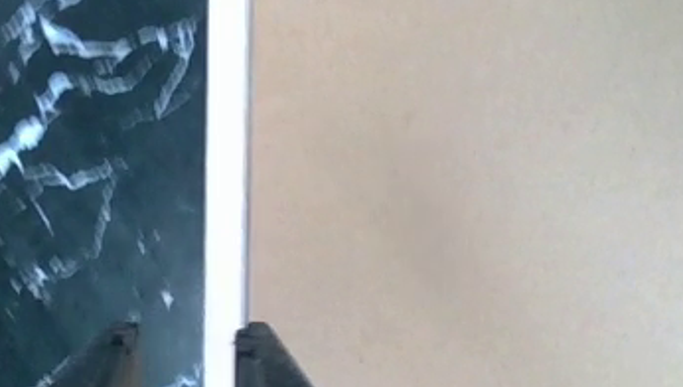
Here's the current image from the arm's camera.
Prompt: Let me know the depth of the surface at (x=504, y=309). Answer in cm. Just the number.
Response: 35.8

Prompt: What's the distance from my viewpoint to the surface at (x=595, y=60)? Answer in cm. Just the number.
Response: 35.5

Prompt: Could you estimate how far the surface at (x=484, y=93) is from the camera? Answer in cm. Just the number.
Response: 35.8

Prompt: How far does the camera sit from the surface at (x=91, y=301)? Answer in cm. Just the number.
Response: 37.1

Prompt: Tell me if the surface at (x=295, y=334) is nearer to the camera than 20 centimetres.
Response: nope

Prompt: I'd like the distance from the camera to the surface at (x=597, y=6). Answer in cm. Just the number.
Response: 35.5

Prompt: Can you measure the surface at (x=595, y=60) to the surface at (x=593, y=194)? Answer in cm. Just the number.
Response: 5.3

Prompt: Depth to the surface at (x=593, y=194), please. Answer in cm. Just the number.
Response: 35.5

